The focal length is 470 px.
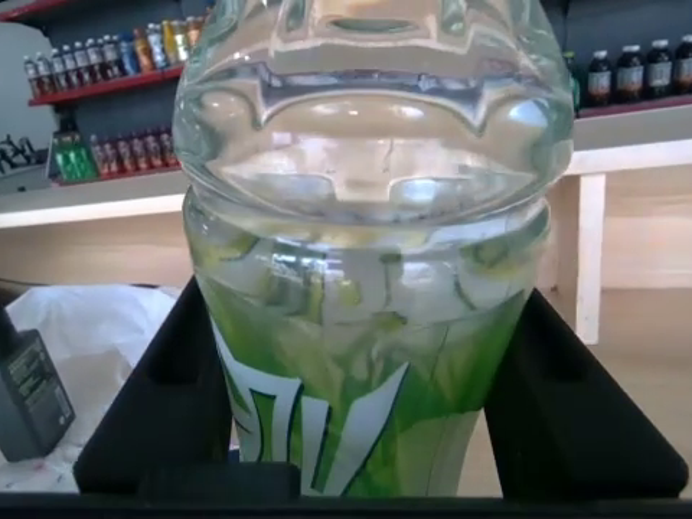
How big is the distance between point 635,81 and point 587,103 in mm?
141

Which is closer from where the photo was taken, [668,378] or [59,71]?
[668,378]

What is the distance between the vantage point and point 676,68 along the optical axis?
1.50 metres

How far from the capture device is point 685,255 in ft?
1.47

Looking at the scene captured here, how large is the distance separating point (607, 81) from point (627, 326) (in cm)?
143.0

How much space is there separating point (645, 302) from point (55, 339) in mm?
573

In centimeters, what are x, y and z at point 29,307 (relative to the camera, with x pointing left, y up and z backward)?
(30.1, -4.6, -42.8)

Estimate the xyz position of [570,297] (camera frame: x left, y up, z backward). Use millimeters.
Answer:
(-203, -35, -442)

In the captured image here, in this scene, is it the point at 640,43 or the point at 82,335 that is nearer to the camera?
the point at 82,335

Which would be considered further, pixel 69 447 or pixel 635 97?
pixel 635 97

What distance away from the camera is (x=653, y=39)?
5.318ft

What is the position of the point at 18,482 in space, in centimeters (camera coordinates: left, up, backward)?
(26.2, -17.8, -35.9)

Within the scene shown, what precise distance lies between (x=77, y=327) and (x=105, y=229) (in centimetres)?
21.0

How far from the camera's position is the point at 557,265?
473 millimetres

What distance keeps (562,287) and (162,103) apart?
1.97 metres

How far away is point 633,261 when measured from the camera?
1.511 ft

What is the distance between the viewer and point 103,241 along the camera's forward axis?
0.65 m

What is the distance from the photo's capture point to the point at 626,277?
1.539ft

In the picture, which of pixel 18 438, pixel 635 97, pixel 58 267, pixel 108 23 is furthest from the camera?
pixel 108 23

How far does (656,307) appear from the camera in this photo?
441mm

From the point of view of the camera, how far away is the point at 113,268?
0.66m

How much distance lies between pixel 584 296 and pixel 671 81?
4.881 ft

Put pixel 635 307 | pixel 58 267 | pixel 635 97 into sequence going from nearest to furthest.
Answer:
pixel 635 307
pixel 58 267
pixel 635 97
